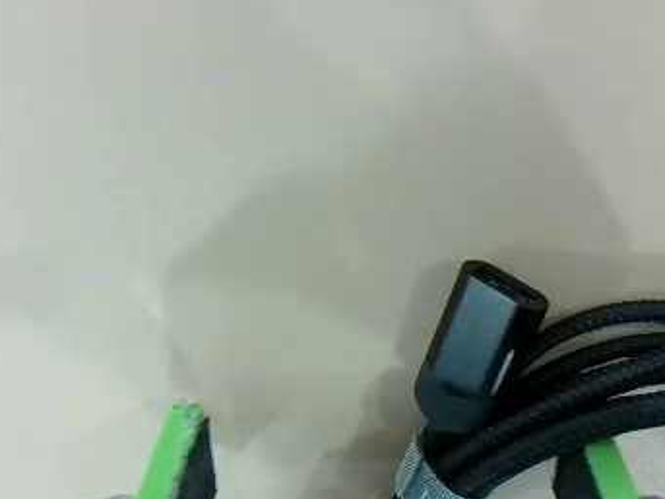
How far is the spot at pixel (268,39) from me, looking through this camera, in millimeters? The depth is 126 mm.
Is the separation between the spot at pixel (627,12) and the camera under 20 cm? Yes.
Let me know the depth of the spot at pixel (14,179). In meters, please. 0.141 m, roughly.
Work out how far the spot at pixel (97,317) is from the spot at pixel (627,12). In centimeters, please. roughly 12.6 cm
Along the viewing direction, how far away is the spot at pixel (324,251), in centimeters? Its depth is about 14.0 cm.
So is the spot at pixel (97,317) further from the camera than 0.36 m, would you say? No.
